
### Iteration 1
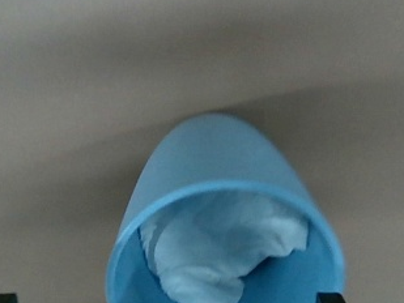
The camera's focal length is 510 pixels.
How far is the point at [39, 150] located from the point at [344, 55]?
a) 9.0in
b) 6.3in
b
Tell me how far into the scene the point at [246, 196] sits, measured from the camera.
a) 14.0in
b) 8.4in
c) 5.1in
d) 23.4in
b
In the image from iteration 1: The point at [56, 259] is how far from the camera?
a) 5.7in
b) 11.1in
b

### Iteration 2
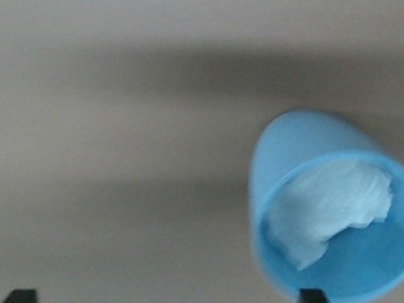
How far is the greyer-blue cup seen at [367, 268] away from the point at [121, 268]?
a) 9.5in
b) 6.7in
b
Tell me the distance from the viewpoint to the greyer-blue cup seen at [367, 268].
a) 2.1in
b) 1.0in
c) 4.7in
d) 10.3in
d
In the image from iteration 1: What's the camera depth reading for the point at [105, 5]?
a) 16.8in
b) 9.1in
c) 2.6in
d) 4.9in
b
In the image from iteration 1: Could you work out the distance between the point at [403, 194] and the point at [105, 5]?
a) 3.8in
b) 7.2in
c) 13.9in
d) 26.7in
b
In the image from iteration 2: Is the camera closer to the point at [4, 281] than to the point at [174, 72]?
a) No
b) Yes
a
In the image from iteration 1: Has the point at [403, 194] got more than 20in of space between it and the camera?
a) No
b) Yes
a
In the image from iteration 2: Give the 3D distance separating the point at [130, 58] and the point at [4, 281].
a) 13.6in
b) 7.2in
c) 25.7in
b
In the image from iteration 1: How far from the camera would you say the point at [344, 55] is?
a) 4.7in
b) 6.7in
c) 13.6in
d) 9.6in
d
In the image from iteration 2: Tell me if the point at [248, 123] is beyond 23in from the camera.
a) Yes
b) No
b
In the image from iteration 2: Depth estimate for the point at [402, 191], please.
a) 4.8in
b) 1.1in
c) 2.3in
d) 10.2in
d
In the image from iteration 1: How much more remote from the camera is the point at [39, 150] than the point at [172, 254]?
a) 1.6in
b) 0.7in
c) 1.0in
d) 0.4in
a
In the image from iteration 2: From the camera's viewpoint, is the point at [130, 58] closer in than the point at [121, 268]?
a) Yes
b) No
a
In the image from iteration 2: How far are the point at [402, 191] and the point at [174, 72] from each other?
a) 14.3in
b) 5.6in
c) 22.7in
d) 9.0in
b
